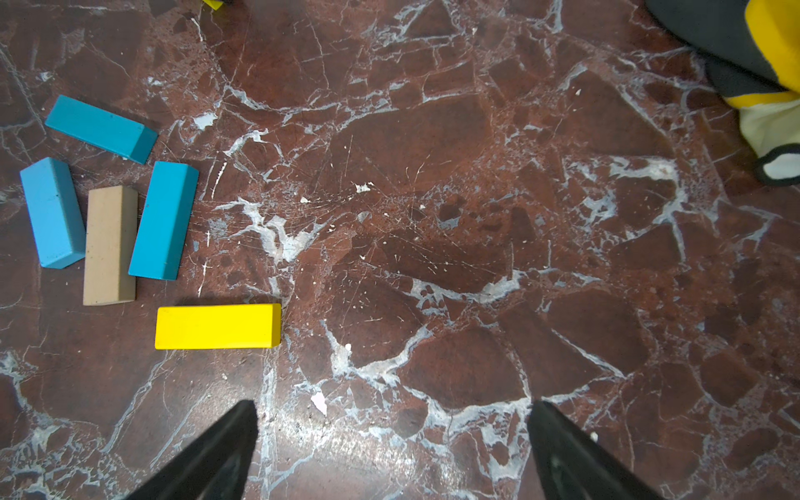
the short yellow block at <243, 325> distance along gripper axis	0.102 m
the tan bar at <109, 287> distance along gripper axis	0.123 m
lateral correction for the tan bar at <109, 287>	Left
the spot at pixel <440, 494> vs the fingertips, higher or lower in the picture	Lower
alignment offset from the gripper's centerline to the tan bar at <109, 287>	0.227 m to the left, 0.037 m down
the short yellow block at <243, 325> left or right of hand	Left
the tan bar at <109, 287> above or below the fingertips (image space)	Above
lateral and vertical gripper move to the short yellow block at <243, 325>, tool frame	0.114 m to the left, 0.054 m down
